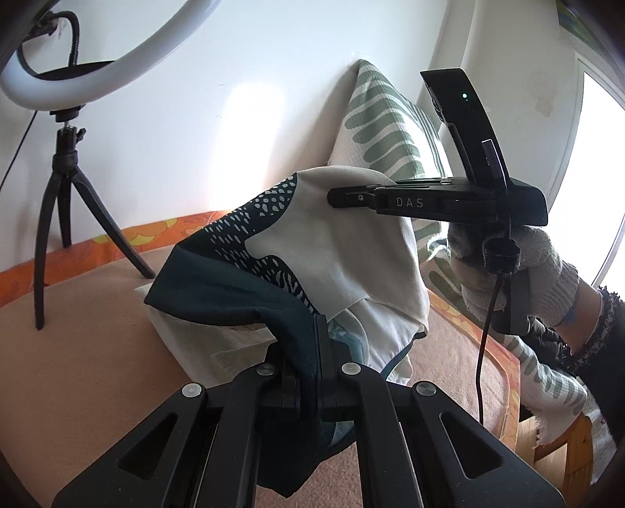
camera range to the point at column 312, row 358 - 8.5 centimetres
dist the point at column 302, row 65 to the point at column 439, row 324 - 54.9 centimetres
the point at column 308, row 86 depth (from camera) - 41.9 centimetres
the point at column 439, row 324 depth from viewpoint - 34.0 centimetres
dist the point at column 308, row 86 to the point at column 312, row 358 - 52.7 centimetres
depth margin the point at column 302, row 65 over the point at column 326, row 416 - 30.4 centimetres
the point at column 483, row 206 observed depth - 10.9 centimetres
